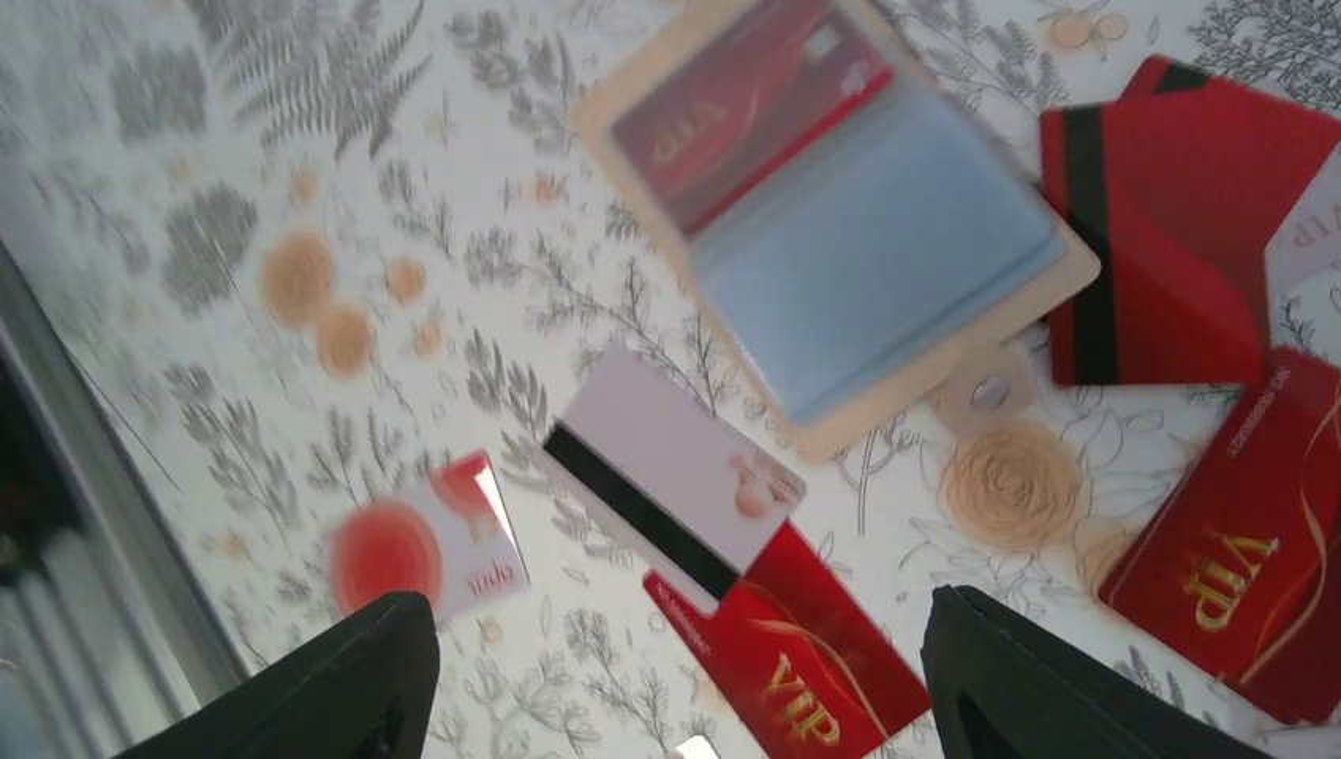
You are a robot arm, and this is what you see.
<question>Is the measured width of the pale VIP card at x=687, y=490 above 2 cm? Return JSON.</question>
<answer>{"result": true}</answer>
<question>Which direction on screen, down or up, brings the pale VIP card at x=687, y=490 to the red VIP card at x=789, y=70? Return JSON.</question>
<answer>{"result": "up"}</answer>
